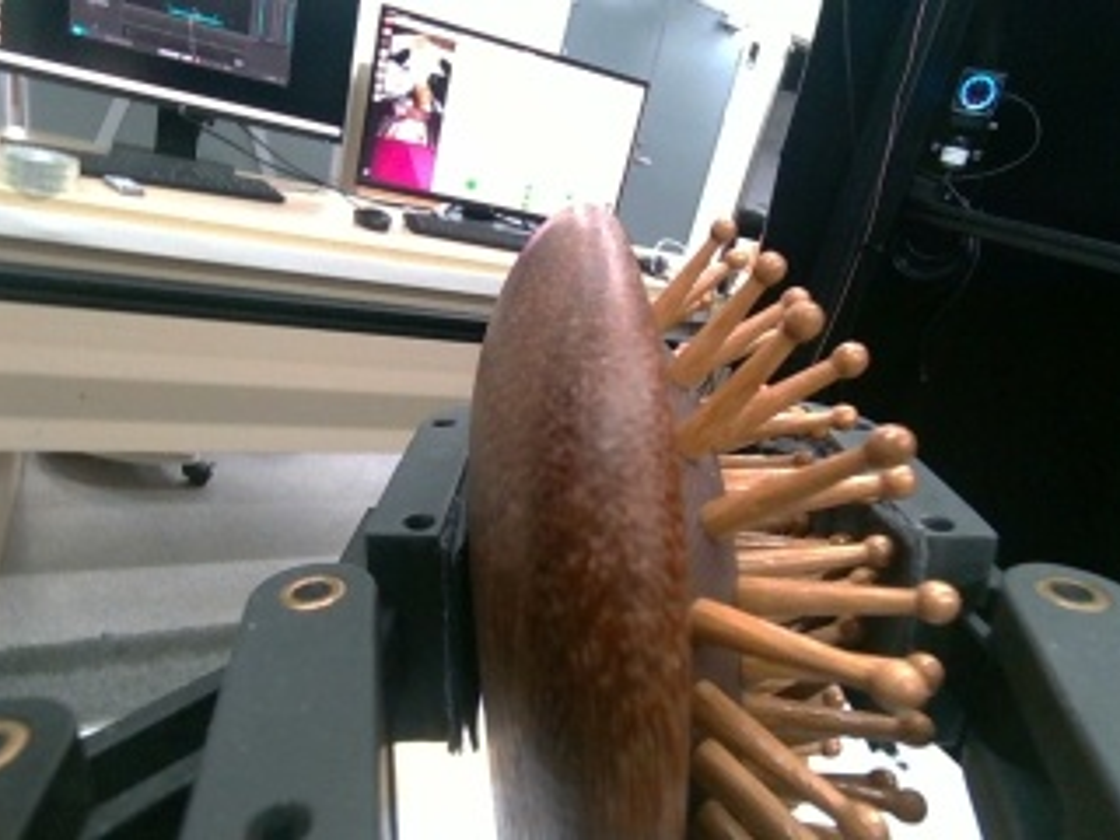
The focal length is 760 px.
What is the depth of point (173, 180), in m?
1.35
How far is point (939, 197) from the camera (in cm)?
133.7
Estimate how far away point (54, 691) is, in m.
1.22
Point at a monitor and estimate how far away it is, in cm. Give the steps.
Position in the image: (498, 131)
Endpoints: (368, 95), (632, 152)
Apparent size = sqrt((632 - 368)^2 + (152 - 95)^2) = 270 px
Real size ≈ 61.1 cm
Depth = focal length * real size / apparent size = 760 * 61.1 / 270 = 172.0 cm
